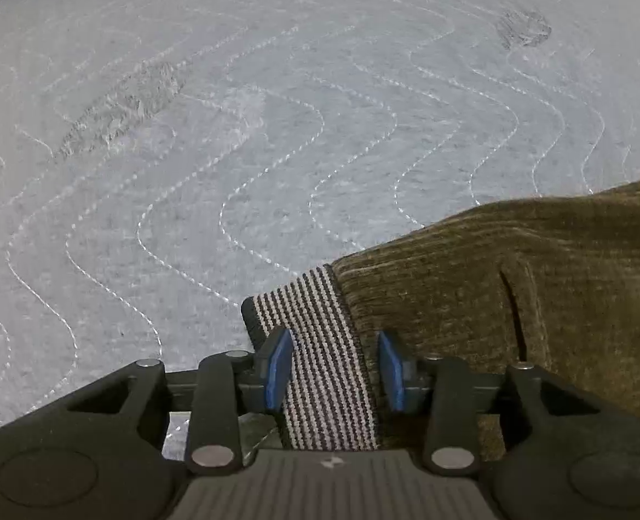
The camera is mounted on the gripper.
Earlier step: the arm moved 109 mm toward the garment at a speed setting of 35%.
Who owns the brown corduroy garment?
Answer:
The photo can't show who owns the brown corduroy garment.
Compute the norm of the vector from the spot at pixel (279, 220) to the grey quilted bed at (293, 93). Give it in inches.
Answer:
5 in.
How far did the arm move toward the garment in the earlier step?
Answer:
The arm moved 109 mm toward the garment.
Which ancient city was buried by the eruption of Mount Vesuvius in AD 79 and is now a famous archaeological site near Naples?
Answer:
Pompeii was buried by the eruption of Mount Vesuvius in AD 79.
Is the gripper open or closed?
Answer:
It is open.
Based on this photo, what's the distance between the spot at pixel (127, 213) and the spot at pixel (419, 394)? Give it in inches.
Answer:
8 in.
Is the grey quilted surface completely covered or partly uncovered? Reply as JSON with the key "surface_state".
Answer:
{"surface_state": "partly uncovered"}
